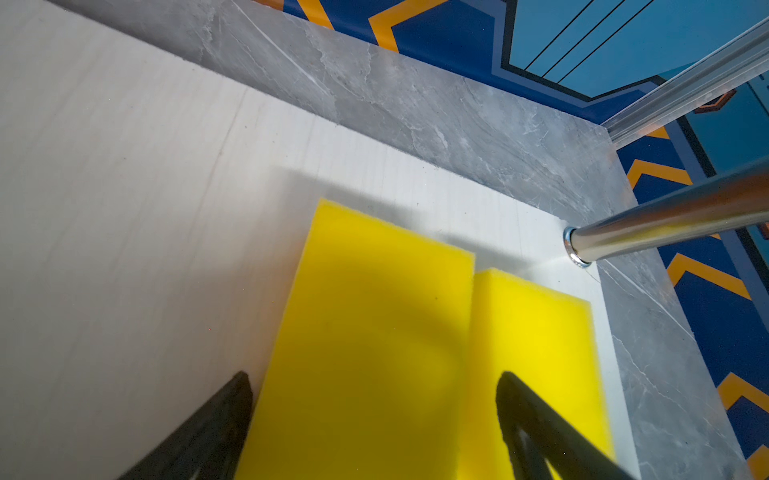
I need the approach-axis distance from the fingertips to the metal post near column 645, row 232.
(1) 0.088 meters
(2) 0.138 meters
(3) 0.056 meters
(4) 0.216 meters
(1)
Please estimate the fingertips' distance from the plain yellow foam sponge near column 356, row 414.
0.013 meters
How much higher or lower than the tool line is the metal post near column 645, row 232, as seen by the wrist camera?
0.014 meters up
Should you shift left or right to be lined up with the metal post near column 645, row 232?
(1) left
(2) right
(2)
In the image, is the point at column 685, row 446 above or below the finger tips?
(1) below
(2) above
(1)
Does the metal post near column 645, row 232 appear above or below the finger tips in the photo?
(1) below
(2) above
(2)
